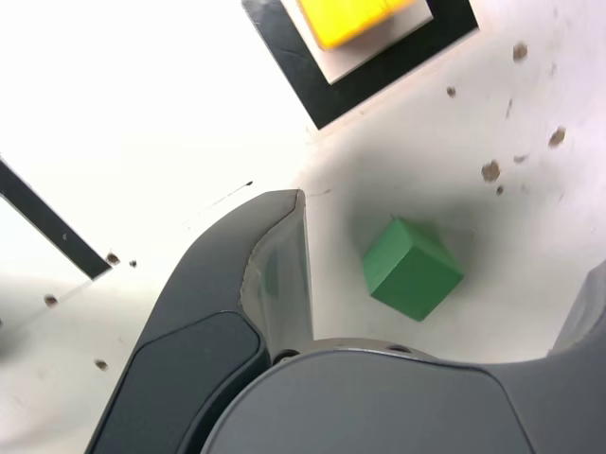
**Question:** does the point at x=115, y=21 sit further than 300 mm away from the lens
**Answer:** No.

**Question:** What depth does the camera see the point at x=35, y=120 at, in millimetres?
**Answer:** 211

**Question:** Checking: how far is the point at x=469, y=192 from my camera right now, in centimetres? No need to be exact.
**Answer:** 23

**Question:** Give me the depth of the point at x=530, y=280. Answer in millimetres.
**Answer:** 255

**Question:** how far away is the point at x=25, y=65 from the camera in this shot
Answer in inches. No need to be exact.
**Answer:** 8

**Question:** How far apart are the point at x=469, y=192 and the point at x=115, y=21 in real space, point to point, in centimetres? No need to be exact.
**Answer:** 22

